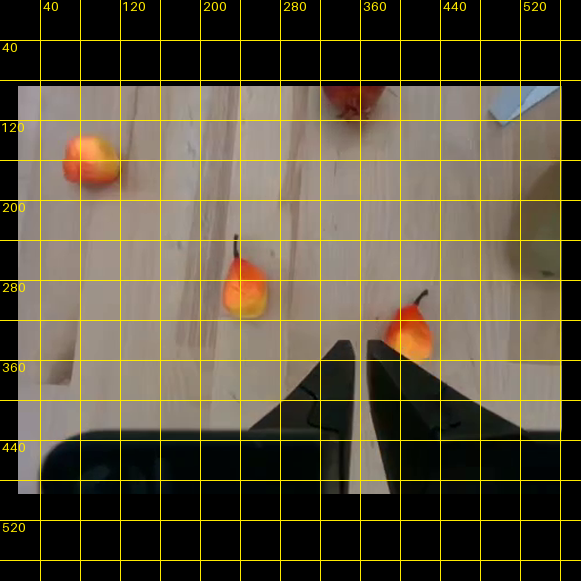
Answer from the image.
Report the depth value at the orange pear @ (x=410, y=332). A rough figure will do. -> 8 inches
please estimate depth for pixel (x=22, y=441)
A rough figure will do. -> 10 inches
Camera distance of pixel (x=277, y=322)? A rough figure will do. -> 9 inches
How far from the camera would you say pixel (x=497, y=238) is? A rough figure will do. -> 9 inches
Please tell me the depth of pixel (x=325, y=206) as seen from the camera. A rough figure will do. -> 9 inches
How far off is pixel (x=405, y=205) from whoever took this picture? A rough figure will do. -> 9 inches
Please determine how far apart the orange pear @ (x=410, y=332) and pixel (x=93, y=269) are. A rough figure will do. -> 8 inches
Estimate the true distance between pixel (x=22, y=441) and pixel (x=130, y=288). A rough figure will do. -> 5 inches
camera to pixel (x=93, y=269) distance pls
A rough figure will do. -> 10 inches
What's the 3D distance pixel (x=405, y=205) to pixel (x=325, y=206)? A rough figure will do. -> 2 inches
